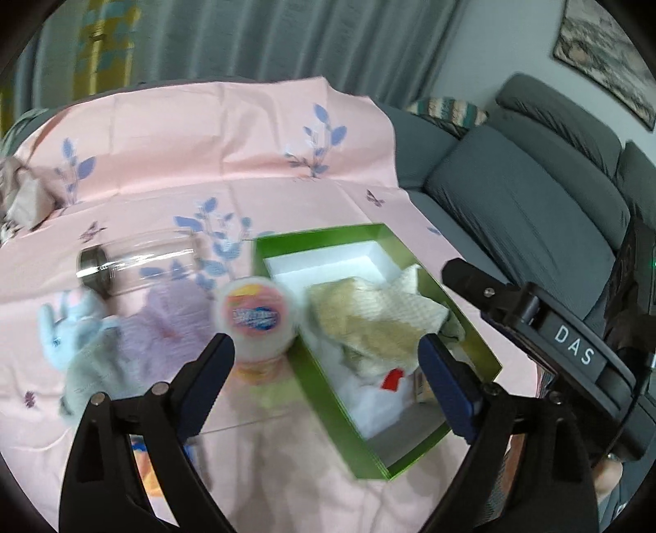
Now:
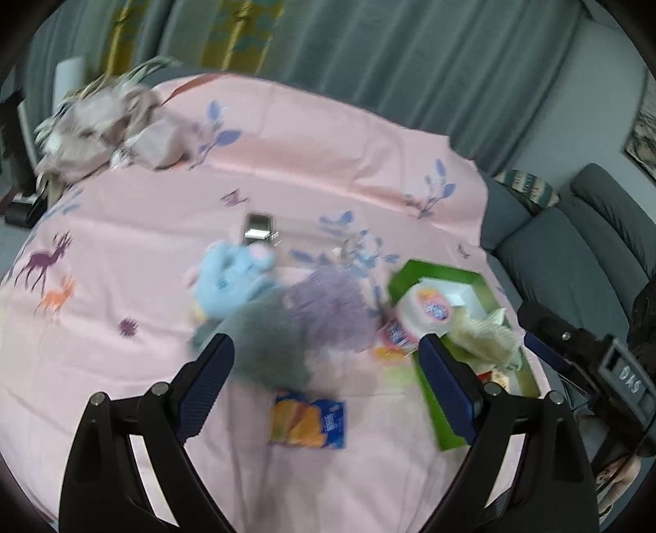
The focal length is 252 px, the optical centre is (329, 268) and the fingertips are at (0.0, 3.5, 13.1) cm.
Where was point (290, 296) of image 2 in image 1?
[117, 332]
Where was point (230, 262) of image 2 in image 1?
[65, 313]
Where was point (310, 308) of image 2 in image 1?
[134, 341]
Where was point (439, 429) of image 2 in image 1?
[345, 455]
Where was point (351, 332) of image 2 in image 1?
[190, 355]
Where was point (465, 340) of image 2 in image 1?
[357, 330]
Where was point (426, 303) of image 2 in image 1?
[239, 308]
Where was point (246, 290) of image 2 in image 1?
[71, 342]
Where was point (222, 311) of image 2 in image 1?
[63, 369]
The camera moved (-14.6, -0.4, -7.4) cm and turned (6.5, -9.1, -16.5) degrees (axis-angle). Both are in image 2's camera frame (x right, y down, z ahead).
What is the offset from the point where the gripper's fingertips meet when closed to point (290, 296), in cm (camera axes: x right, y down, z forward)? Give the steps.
Match in image 1: (117, 332)
Lens distortion: too large to triangulate
Depth by eye ≈ 27.2 cm
Right of the camera = (x - centre x) * depth / focal length = (290 - 329) * 27.2 / 252 = -4.2 cm
Down from the camera = (y - centre y) * depth / focal length = (296 - 268) * 27.2 / 252 = 3.0 cm
Offset = (right, down, depth) - fingertips = (-4.2, 3.0, 27.2) - (0.0, 3.5, 13.1) = (-4.2, -0.5, 14.1) cm
Would the fingertips close on that exact spot? no
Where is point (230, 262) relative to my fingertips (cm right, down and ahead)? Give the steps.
Match in image 1: (65, 313)
Lens distortion: too large to triangulate
Depth by eye ≈ 24.9 cm
Right of the camera ≈ -10.3 cm
Down from the camera ≈ -0.6 cm
Offset = (right, down, depth) - fingertips = (-10.3, -0.6, 24.9) - (0.0, 3.5, 13.1) = (-10.3, -4.1, 11.8) cm
Would the fingertips close on that exact spot? no
